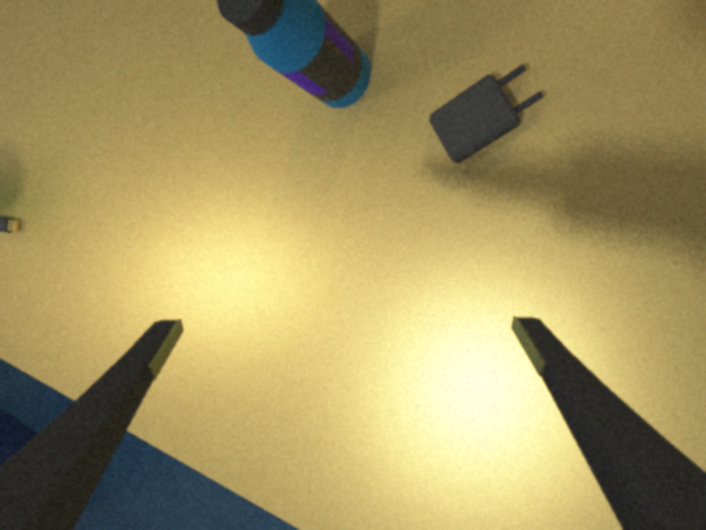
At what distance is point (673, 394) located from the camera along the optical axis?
0.734ft

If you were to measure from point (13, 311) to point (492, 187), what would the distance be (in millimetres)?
517

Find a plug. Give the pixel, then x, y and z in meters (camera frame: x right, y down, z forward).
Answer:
(479, 116), at (0.073, -0.085, 0.249)

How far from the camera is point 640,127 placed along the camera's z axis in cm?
22.8

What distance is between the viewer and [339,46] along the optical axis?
9.88 inches

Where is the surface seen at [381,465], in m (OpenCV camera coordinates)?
(0.019, 0.136, 0.293)

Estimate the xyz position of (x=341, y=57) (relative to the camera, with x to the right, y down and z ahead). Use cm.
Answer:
(-0.7, -12.3, 25.5)

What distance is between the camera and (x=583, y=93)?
23.9 centimetres

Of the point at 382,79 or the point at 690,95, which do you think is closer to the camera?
the point at 690,95

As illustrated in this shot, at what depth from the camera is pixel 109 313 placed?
0.409 meters

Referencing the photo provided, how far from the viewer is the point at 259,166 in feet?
1.092

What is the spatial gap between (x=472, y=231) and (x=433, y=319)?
2.39 inches

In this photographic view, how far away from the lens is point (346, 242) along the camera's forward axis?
0.302 metres

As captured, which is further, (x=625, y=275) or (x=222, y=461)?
(x=222, y=461)

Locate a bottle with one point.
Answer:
[304,47]

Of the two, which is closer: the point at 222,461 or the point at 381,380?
the point at 381,380

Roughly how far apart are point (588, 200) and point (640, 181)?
2.6cm

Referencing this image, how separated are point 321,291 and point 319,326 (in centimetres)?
2.5

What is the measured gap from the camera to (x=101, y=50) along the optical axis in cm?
40.9
